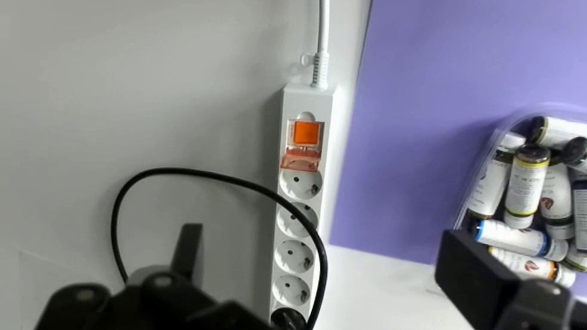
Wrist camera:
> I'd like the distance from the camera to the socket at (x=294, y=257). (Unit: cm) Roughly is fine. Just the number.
46
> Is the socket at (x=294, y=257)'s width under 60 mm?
Yep
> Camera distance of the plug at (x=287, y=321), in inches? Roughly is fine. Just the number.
19
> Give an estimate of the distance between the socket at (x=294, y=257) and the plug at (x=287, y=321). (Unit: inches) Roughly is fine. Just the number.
3
